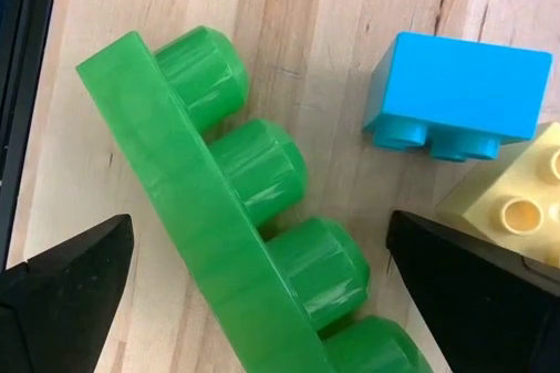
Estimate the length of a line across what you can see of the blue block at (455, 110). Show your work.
Actual size ≈ 2.8 cm
Opposite edges: (448, 160), (465, 41)
Size in pixels = √((465 − 448)² + (160 − 41)²) = 120 px
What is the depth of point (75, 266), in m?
0.07
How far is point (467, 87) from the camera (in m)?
0.07
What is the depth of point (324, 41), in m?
0.11
